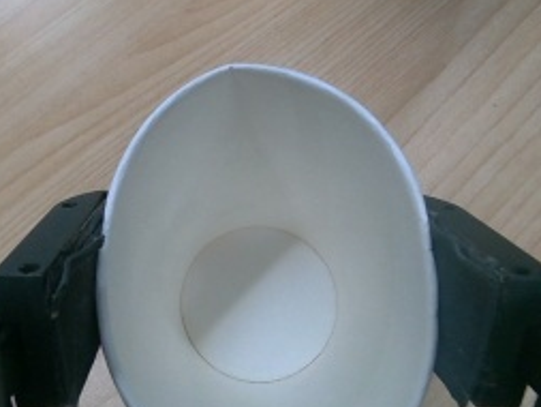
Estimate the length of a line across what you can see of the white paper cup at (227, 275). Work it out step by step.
Real span ≈ 6.7 cm
Opposite edges: (99, 275), (433, 275)
Span in pixels = 433 - 99 = 334 px
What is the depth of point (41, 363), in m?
0.077
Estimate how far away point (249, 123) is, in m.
0.114
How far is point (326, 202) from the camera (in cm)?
12.7
